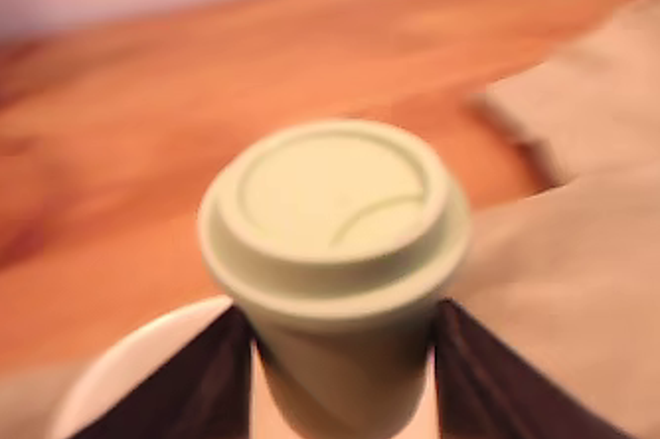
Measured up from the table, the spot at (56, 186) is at 0 mm.
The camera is 216 mm above the table.
